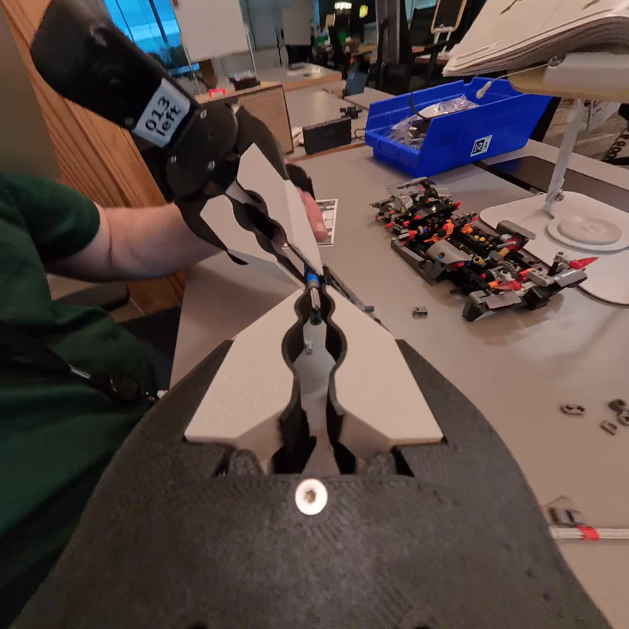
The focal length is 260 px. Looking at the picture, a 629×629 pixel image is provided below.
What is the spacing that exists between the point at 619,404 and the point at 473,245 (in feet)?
0.64

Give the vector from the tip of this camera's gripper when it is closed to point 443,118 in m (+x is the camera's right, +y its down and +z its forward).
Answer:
(0.219, -0.318, 0.296)

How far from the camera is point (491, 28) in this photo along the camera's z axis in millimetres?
332

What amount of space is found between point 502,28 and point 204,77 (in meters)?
5.16

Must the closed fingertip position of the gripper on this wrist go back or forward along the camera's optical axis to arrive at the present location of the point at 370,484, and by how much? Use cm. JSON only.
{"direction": "back", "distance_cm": 10.1}

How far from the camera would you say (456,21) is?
2.17 meters

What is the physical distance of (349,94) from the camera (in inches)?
51.20

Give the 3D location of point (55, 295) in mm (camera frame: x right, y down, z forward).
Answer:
(-536, -38, 546)

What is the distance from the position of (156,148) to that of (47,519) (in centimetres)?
96.3

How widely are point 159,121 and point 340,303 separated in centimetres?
18.9

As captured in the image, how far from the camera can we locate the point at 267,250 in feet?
0.57

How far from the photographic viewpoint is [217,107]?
190mm

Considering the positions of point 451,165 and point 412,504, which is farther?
point 451,165

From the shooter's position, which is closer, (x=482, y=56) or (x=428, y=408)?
(x=428, y=408)

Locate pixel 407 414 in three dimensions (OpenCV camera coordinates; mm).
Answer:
(24, 26, 69)

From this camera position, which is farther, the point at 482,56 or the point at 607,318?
the point at 482,56

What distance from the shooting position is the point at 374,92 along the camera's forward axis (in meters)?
1.17

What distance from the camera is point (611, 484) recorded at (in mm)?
177

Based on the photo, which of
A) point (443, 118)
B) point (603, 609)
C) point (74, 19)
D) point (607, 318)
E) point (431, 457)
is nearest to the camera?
point (431, 457)

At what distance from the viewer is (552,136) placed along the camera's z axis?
2.32m

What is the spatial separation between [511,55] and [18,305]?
0.55 metres

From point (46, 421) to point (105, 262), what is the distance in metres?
0.25

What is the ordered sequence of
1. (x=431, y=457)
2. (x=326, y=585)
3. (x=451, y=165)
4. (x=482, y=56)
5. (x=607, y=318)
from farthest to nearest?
(x=451, y=165)
(x=482, y=56)
(x=607, y=318)
(x=431, y=457)
(x=326, y=585)

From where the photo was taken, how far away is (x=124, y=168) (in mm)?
570

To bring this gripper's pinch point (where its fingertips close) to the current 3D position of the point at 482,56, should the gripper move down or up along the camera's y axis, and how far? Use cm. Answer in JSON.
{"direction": "up", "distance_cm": 30.4}

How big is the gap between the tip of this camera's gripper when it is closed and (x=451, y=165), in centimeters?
55.0

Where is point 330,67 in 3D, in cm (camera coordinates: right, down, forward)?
(25.7, -399.3, 427.4)
